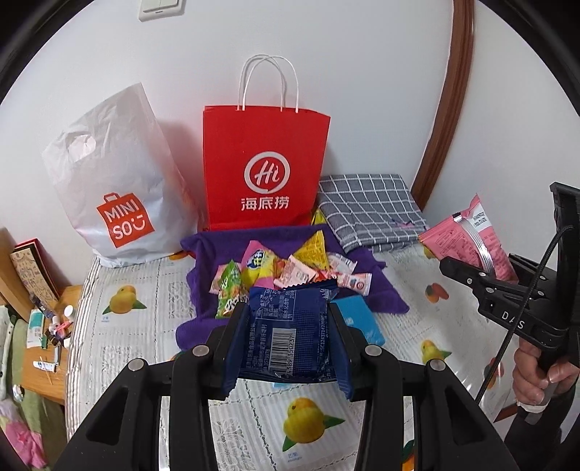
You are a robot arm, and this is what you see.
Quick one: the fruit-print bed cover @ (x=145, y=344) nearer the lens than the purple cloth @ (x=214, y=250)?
Yes

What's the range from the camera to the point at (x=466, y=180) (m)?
0.507 metres

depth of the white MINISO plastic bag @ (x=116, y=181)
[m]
0.255 metres

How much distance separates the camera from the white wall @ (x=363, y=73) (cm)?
38.1 centimetres

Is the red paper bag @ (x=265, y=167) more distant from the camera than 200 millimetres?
Yes

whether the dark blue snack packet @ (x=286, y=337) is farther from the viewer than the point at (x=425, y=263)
No

